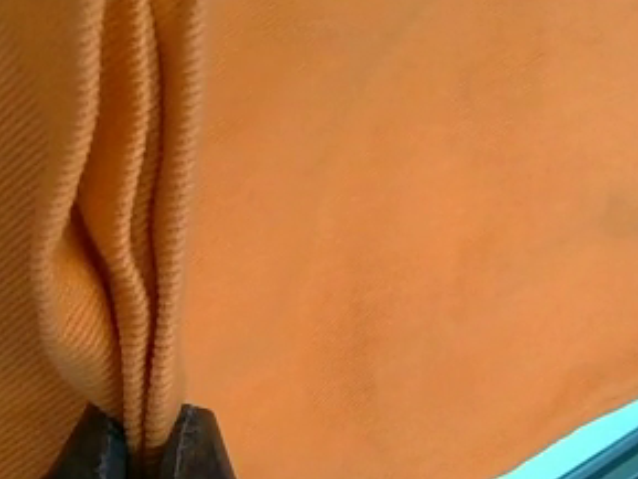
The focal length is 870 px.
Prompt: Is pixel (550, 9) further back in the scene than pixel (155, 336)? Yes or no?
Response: Yes.

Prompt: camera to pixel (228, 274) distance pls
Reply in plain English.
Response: Roughly 238 mm from the viewpoint.

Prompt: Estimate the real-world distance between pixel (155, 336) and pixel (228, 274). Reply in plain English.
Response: ~105 mm

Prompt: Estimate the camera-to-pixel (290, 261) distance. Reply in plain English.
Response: I'd estimate 251 mm.

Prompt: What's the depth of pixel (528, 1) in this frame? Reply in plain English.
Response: Pixel (528, 1) sits about 270 mm away.

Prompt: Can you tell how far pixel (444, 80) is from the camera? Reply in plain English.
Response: Around 264 mm.

